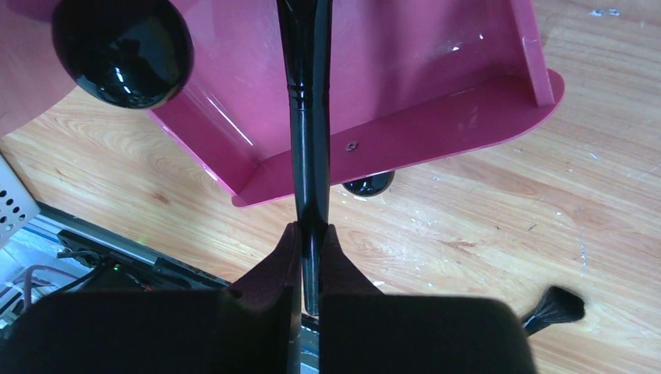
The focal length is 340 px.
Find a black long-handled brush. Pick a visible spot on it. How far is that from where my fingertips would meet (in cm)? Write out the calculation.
Where the fingertips would meet: pixel (313, 229), depth ≈ 14.9 cm
Black long-handled brush: pixel (560, 307), depth ≈ 22.3 cm
Ahead = object depth - fingertip depth = 22.3 - 14.9 = 7.4 cm
Right of the fingertips ≈ 16.3 cm
Down from the fingertips ≈ 6.3 cm
Distance = sqrt(ahead^2 + right^2 + down^2) = sqrt(7.4^2 + 16.3^2 + 6.3^2) = 19.0 cm
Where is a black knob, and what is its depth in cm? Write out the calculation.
Position in the image: (368, 186)
Opposite edges: (350, 191), (392, 180)
Span in the image = sqrt((392 - 350)^2 + (191 - 180)^2) = 43 px
Real span ≈ 2.4 cm
Depth = focal length * real span / span in the image = 340 * 2.4 / 43 = 19.0 cm
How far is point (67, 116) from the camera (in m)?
0.277
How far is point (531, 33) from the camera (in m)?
0.101
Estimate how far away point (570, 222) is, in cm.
18.8
